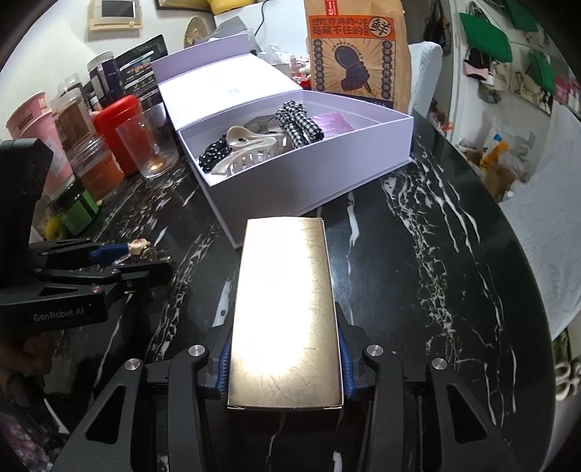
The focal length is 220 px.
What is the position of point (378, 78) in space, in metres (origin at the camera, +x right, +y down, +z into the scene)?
(0.134, -0.247, 0.237)

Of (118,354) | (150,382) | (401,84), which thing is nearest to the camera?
(150,382)

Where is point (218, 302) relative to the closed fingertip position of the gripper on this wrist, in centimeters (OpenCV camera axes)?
(-4.7, 0.1, 1.6)

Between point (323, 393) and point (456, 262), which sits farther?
point (456, 262)

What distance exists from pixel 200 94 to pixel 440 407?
44.6 cm

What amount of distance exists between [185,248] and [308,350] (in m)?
0.15

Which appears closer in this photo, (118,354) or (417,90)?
(118,354)

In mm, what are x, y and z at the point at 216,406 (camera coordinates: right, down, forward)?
(-39, 90, 99)

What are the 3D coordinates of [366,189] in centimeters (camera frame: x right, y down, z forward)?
(7.7, -5.5, 19.9)

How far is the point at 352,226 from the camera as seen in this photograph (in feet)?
0.56

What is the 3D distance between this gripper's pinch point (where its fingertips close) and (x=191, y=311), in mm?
70

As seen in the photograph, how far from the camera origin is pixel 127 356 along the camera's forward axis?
0.12 m

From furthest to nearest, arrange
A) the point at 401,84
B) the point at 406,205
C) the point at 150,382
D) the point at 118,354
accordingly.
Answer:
1. the point at 401,84
2. the point at 406,205
3. the point at 118,354
4. the point at 150,382

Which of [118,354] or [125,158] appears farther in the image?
[125,158]

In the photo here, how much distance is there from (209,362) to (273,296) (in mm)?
40

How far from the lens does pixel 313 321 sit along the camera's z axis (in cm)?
8.9

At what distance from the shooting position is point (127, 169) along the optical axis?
0.33 meters

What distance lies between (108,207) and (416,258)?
1.391ft

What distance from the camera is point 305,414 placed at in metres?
0.09

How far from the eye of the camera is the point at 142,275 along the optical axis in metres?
0.13

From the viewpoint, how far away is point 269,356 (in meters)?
0.08

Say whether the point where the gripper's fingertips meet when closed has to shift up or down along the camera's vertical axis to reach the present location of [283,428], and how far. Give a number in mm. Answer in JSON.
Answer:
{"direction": "down", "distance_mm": 57}

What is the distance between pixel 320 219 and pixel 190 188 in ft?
0.64

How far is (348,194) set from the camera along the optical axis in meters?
0.20

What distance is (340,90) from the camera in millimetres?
288

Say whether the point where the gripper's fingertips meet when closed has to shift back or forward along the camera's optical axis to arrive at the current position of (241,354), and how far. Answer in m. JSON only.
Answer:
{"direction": "back", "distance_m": 0.048}

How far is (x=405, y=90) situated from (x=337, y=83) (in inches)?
4.32
